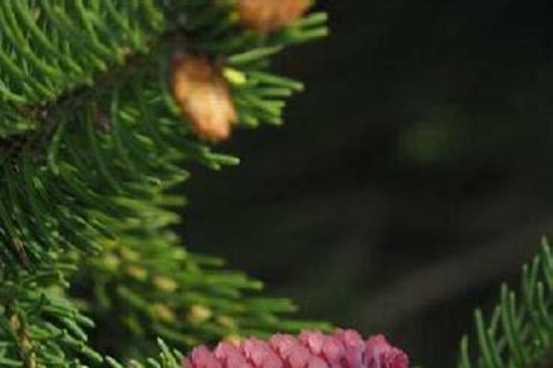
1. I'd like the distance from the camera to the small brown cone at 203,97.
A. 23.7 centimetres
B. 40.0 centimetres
B
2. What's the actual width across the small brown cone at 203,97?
0.9 centimetres
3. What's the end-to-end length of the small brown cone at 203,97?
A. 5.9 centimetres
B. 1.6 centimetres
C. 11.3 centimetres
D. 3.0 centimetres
B
